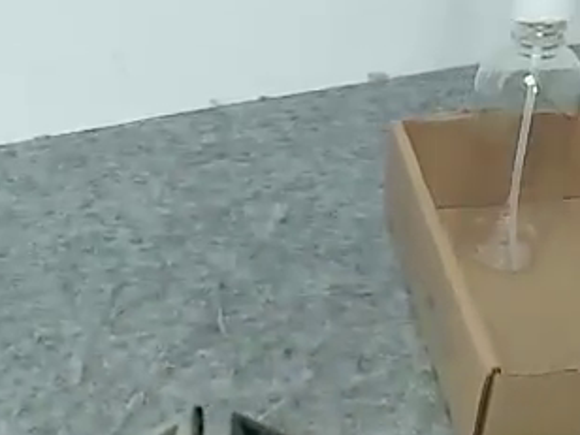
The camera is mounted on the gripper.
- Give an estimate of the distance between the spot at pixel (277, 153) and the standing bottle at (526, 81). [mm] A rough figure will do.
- 170 mm
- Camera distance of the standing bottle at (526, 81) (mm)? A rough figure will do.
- 359 mm
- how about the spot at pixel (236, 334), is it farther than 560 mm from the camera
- nope
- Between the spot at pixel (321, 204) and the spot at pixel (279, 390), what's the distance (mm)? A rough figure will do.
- 136 mm
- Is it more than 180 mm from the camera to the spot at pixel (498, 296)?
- yep
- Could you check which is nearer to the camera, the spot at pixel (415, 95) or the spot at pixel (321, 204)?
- the spot at pixel (321, 204)
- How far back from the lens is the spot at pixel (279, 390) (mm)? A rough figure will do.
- 337 mm
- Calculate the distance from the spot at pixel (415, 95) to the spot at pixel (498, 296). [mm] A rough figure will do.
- 194 mm
